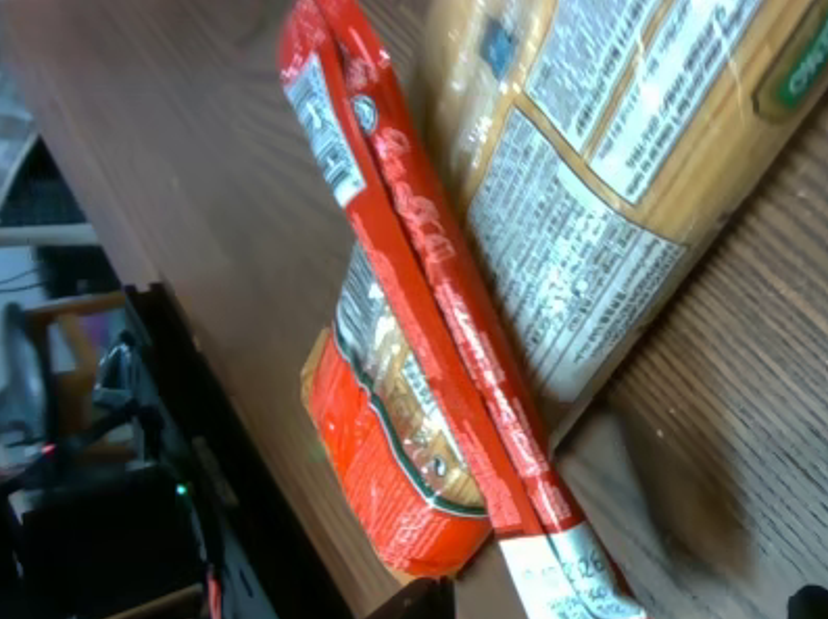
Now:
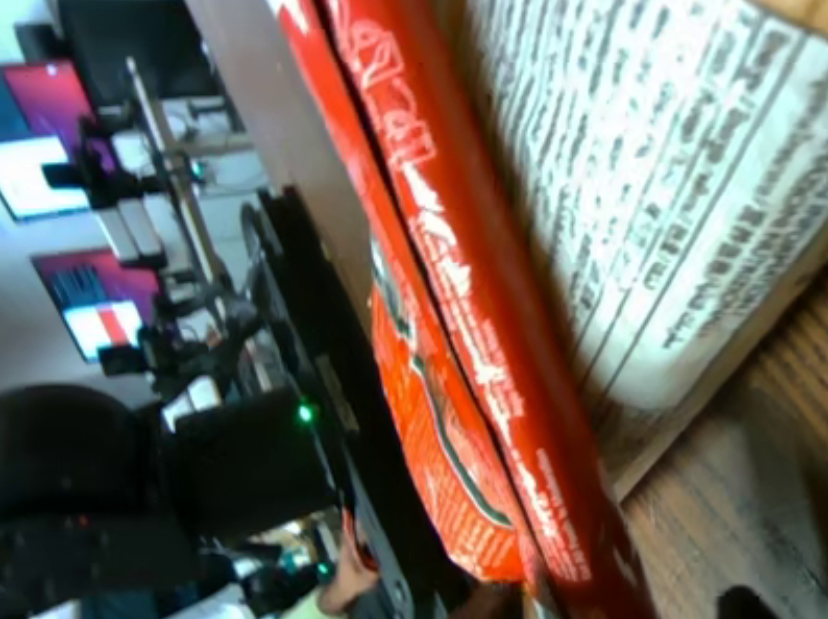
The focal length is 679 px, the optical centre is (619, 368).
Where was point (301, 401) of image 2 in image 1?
[175, 478]
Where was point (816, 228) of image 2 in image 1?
[647, 303]
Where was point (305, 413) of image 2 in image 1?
[180, 488]
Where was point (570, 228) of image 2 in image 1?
[530, 301]
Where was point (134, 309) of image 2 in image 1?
out of view
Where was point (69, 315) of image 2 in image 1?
out of view
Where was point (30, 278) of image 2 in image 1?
out of view
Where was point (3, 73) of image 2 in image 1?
out of view
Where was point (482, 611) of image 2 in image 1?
on the gripper
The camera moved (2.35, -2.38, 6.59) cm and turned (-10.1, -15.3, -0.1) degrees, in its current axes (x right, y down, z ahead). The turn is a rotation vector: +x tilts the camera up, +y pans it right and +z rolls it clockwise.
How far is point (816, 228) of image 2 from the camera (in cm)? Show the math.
In image 1: (647, 303)
Lens distortion: small
Corrected for the turn = (647, 303) rotated by (10.1, 15.3, 0.1) degrees = (840, 172)
Disparity in y = 172 - 228 = -56 px
Pixels from centre = 172 - 368 = -196 px
Depth = (focal length * move down - pixels from centre * move ahead) / disparity = (679 * (-2.38) - (-196) * 6.59) / (-56) = (-1616.02 - (-1291.64)) / (-56) = -324.38 / (-56) = 5.8 cm
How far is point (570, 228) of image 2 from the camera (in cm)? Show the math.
In image 1: (530, 301)
Lens distortion: small
Corrected for the turn = (530, 301) rotated by (10.1, 15.3, 0.1) degrees = (713, 176)
Disparity in x = 713 - 570 = 143 px
Pixels from centre = 713 - 619 = 94 px
Depth = (focal length * move right - pixels from centre * move ahead) / disparity = (679 * 2.35 - 94 * 6.59) / 143 = (1595.65 - 619.46) / 143 = 976.19 / 143 = 6.8 cm
